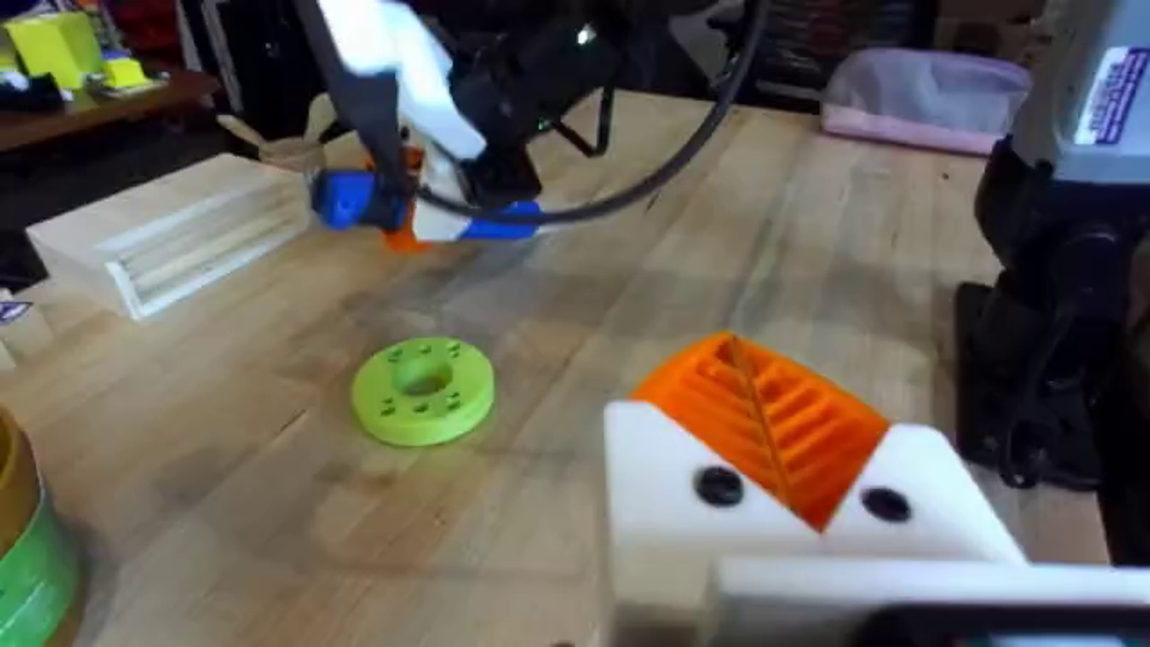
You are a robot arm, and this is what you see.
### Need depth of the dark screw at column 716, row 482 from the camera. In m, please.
Approx. 0.114 metres.

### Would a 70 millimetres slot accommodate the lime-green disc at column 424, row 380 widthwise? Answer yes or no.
No.

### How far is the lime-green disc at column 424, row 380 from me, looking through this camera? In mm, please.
Approx. 432 millimetres.

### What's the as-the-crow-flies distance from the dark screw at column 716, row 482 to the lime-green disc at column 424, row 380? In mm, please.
Approx. 340 millimetres.

